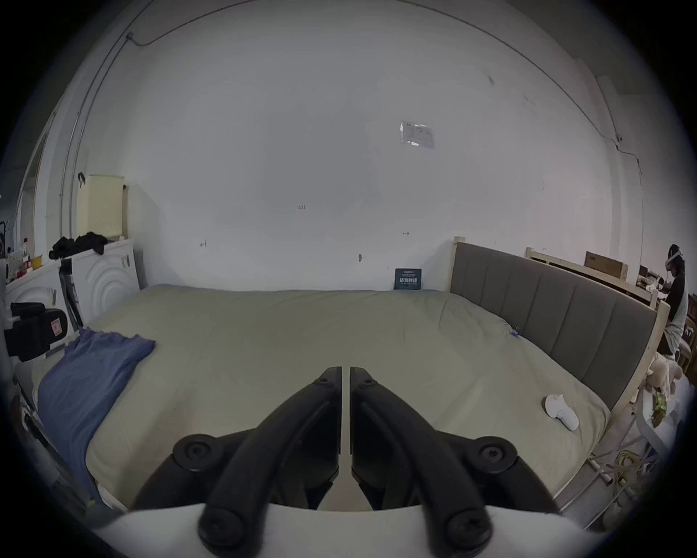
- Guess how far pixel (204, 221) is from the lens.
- 1029 millimeters
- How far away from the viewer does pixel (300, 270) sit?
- 1177 millimeters
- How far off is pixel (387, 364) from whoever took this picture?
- 541 millimeters
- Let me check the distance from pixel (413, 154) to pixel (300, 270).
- 971 millimeters
